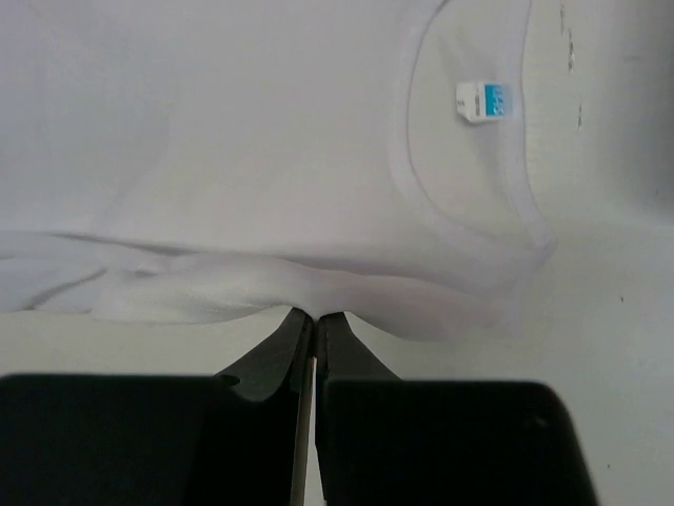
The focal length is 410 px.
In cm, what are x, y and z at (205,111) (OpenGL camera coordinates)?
(-9.1, 10.2, -28.3)

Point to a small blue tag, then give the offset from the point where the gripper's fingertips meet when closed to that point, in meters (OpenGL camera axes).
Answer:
(491, 102), offset (0.099, 0.111, -0.097)

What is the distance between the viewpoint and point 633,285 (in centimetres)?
24.9

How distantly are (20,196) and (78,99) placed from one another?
96mm

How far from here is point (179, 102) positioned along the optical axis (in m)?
0.286

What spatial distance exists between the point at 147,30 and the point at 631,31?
0.984ft

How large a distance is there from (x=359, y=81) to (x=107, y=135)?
0.621 ft

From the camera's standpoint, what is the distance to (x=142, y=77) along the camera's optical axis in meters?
0.288

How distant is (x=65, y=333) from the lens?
34.3 cm

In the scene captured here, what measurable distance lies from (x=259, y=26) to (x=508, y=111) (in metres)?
0.166

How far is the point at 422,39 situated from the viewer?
0.248m

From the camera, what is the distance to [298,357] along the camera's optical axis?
0.091 meters

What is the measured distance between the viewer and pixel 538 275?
0.849 feet

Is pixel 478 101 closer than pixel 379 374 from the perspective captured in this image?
No

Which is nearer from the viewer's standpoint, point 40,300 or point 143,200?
point 143,200

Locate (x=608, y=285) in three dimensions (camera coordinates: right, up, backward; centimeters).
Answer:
(16.7, -1.6, -25.1)

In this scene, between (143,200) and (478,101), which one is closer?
(478,101)

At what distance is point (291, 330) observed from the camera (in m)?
0.105
